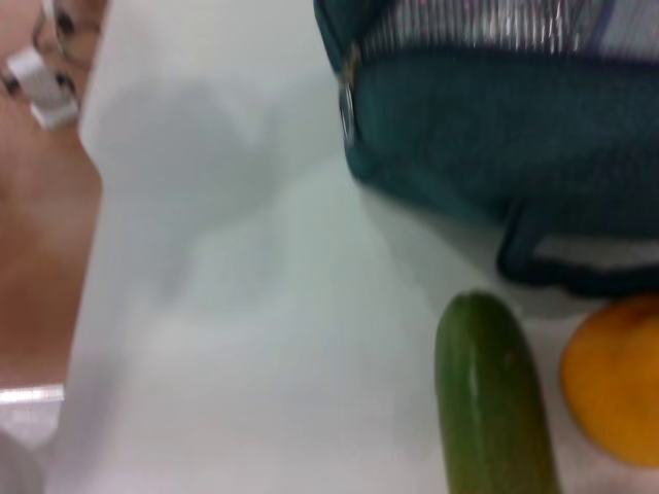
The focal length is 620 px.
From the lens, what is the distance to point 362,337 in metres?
0.293

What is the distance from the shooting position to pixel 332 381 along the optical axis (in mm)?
284

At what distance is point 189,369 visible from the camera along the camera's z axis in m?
0.291

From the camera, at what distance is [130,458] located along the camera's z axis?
27.1cm

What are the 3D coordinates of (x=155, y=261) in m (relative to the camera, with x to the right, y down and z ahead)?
(-0.092, 0.007, 0.321)

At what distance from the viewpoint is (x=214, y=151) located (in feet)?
1.168

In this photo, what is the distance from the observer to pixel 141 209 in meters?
0.338

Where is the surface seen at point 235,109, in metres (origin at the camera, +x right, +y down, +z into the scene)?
(-0.060, -0.083, 0.372)

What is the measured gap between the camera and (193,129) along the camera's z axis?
366mm

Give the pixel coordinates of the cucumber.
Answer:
(494,395)

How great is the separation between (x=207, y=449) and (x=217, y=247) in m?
0.102

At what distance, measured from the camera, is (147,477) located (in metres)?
0.266

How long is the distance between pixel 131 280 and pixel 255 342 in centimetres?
7.4

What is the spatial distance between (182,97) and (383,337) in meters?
0.196

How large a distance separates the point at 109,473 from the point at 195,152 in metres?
0.176
